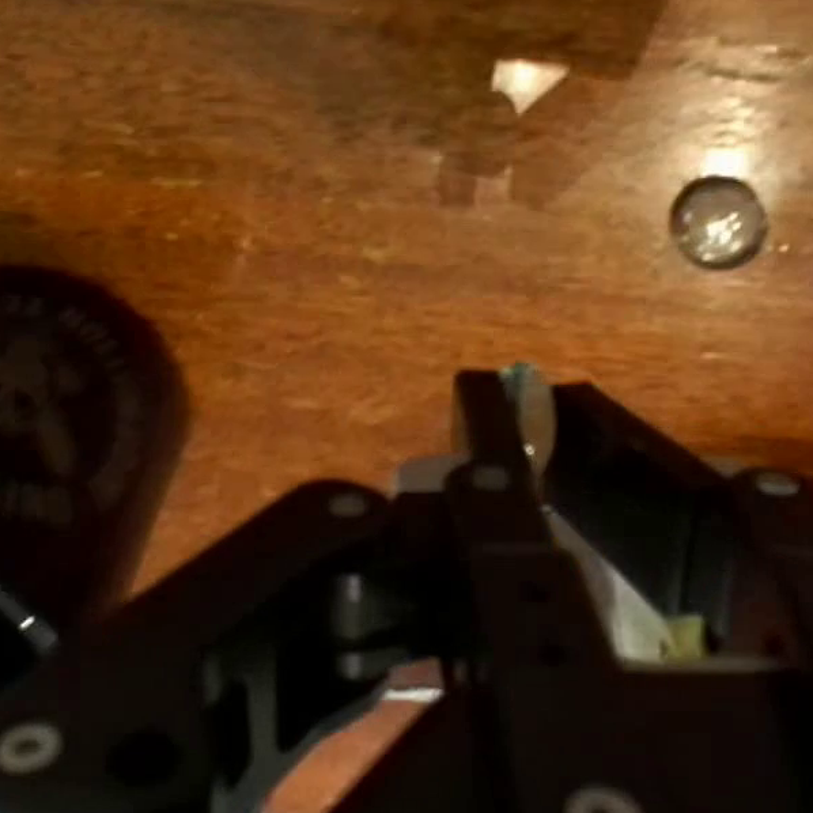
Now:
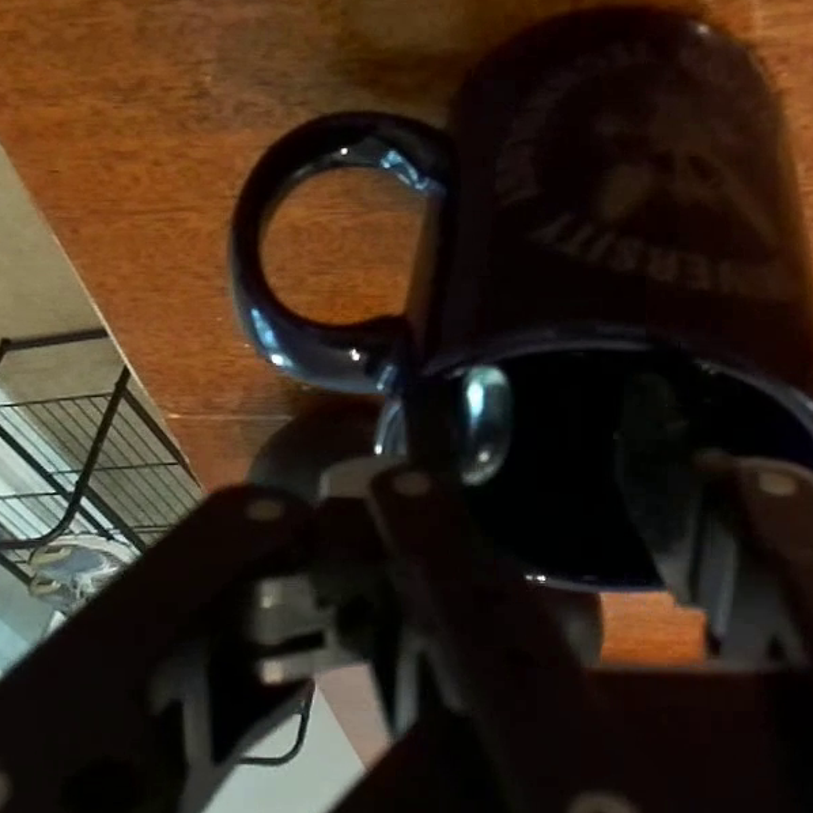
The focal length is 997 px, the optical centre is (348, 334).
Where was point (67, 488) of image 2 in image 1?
out of view
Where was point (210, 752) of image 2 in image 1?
on the gripper
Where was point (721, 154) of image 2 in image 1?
[49, 395]
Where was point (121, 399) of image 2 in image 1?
out of view
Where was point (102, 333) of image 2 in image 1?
out of view
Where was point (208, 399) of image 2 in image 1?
out of view
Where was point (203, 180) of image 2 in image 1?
out of view
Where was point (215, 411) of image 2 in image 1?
out of view
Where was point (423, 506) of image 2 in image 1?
on the gripper
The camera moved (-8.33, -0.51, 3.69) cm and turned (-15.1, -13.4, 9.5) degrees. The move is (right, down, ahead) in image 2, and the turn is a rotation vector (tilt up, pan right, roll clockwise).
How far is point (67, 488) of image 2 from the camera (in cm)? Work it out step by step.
In image 1: out of view, so can't triangulate
Estimated depth ≈ 179.3 cm
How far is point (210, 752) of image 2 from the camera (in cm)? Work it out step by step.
In image 1: it moves with the camera, so can't triangulate
Estimated depth ≈ 10.3 cm
